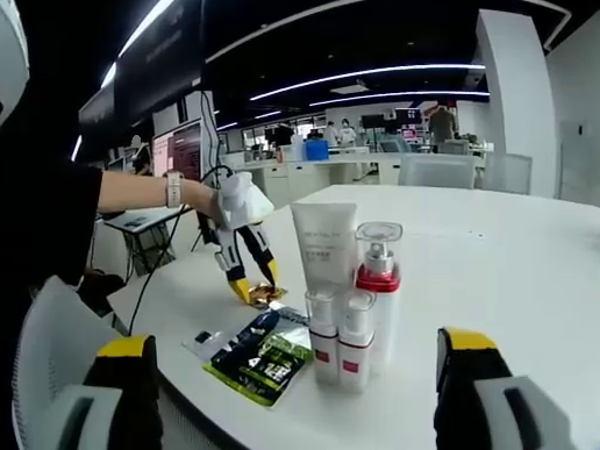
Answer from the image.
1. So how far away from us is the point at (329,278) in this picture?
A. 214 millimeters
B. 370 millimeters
A
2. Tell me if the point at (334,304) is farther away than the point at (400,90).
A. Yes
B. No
B
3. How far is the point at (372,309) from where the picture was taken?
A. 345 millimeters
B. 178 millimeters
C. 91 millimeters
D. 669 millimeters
B
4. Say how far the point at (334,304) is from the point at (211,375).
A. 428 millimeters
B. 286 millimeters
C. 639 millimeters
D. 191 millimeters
D
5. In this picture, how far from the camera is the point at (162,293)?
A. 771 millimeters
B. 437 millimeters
B
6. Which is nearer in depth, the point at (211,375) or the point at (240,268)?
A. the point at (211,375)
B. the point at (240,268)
A
